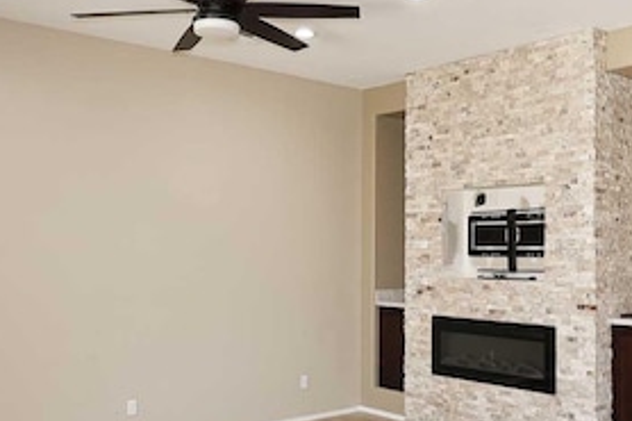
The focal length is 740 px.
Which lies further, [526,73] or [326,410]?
[326,410]

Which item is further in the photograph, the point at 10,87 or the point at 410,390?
the point at 410,390

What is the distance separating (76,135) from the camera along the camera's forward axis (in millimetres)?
5747

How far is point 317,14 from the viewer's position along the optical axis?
4.10 meters

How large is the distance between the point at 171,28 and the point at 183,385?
9.32 feet

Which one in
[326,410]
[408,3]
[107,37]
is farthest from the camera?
[326,410]

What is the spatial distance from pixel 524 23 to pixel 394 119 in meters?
2.52

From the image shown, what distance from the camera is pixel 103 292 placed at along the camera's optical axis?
5819mm

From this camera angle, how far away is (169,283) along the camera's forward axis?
6.17m

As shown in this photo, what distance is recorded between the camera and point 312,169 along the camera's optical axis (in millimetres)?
7176

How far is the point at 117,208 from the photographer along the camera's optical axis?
5915mm

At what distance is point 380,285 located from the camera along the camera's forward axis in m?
7.44

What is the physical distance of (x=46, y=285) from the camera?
18.3 feet

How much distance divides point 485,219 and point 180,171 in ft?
8.42

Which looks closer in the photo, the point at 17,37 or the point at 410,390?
the point at 17,37

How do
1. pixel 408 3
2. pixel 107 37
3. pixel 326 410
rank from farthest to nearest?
pixel 326 410, pixel 107 37, pixel 408 3

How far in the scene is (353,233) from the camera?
7487 millimetres

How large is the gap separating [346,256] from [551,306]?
2456mm

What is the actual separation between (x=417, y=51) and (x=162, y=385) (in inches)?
134

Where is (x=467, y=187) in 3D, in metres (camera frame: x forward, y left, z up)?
(6.16, -1.28, 0.19)

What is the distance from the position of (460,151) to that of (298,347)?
7.77ft

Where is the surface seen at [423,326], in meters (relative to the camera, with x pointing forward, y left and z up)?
(6.50, -0.97, -1.03)

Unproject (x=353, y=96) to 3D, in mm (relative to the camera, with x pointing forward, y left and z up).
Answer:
(7550, -396, 1147)
